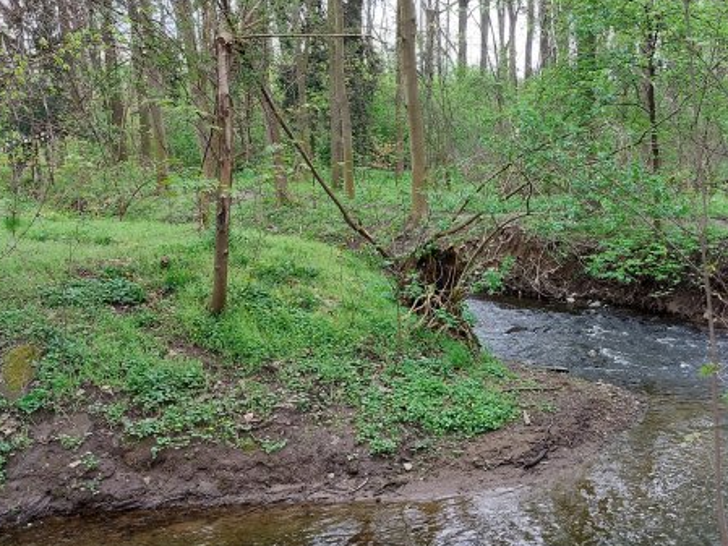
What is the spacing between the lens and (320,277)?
10.3 m

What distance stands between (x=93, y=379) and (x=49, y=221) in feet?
17.9

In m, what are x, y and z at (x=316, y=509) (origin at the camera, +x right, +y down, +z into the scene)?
(-0.44, 2.28, 7.00)

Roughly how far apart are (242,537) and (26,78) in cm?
542

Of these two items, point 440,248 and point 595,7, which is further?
point 595,7

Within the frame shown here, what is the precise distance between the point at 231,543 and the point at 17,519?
206 cm

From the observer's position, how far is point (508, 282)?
15421 millimetres

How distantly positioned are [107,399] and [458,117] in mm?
19733

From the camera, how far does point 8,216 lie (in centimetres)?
1012

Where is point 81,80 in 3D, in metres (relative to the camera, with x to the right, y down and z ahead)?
(-4.52, -3.09, 13.30)

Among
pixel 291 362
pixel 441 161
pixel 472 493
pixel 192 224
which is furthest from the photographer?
pixel 441 161

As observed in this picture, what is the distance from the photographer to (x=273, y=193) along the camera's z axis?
1616cm

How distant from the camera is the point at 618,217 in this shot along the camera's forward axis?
9.00 meters

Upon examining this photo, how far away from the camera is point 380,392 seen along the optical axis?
844cm

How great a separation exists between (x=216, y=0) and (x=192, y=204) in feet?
24.1

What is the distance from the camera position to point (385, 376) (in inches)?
346

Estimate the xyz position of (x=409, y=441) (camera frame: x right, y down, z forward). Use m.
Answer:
(0.50, 1.83, 7.83)

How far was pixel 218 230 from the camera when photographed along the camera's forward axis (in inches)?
335

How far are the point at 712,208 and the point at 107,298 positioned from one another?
11.8m

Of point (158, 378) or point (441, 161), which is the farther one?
point (441, 161)

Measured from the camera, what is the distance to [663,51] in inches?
478

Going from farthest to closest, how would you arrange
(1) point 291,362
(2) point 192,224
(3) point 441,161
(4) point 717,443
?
(3) point 441,161
(2) point 192,224
(1) point 291,362
(4) point 717,443

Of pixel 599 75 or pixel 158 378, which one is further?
pixel 599 75
